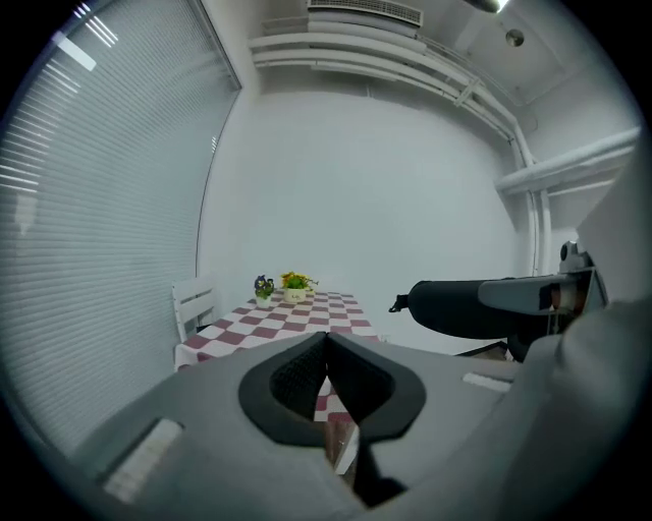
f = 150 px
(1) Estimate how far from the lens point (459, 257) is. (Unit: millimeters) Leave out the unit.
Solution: 1137
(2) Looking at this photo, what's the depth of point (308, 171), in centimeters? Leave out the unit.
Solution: 106.4
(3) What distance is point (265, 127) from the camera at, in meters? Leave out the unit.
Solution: 1.029
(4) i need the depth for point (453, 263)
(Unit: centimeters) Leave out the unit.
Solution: 113.6
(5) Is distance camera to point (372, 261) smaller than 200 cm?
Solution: yes
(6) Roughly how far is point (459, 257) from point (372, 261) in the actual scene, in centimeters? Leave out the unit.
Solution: 87.4
